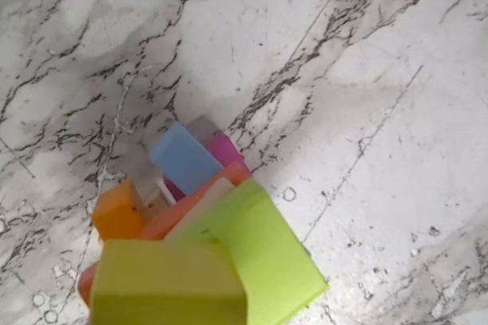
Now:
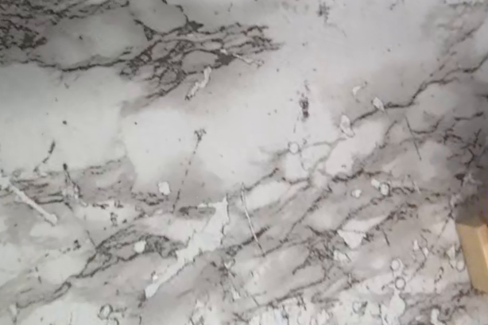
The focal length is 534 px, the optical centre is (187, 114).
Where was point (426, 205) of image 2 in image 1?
[57, 224]
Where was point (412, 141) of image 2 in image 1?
[17, 161]
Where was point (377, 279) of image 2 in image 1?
[20, 322]
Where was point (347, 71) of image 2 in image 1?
out of view
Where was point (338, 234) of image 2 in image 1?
out of view
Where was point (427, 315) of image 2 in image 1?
out of view
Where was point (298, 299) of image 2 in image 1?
out of view
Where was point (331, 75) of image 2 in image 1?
out of view
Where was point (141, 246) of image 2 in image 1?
out of view
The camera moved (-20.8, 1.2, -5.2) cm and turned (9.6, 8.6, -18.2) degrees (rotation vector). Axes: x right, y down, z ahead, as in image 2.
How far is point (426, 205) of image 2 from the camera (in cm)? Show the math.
In image 1: (57, 224)
Lens distortion: small, but non-square pixels can throw off triangulation
Estimated depth ~ 24.6 cm
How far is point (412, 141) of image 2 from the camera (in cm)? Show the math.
In image 1: (17, 161)
Lens distortion: small
Corrected for the turn = (17, 161) rotated by (-9.6, -8.6, 18.2) degrees = (-102, 183)
Parallax in x = -102 - 412 = -514 px
Pixels from centre = -102 - 187 = -289 px
Depth = (focal length * move right - pixels from centre * move ahead) / parallax = (534 * (-20.8) - (-289) * (-5.2)) / (-514) = (-11107.2 - 1502.8) / (-514) = -12610 / (-514) = 24.5 cm
